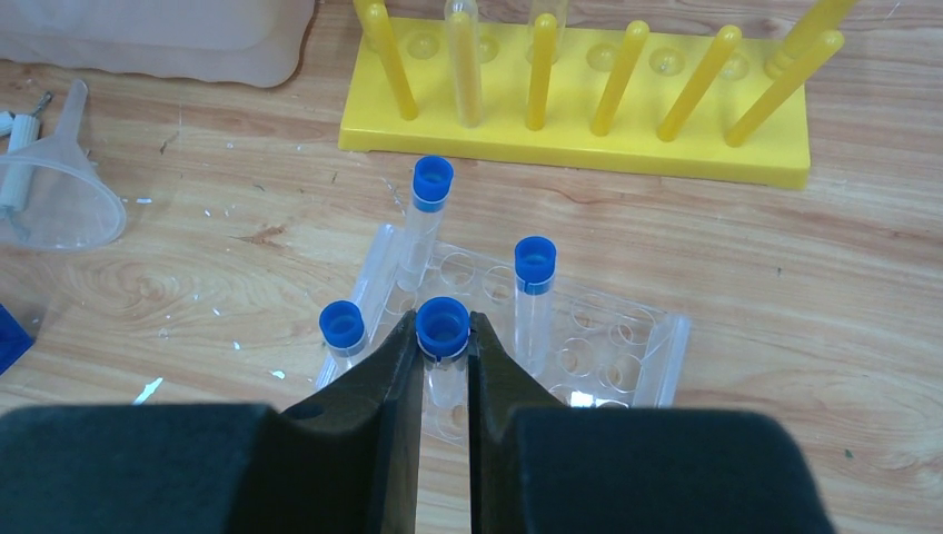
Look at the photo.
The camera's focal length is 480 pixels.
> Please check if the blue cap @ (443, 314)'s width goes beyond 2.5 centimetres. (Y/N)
N
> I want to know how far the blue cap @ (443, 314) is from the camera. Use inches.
4.5 inches
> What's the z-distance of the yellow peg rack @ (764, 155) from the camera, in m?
0.225 metres
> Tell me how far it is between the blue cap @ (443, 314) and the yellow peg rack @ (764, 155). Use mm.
194 millimetres
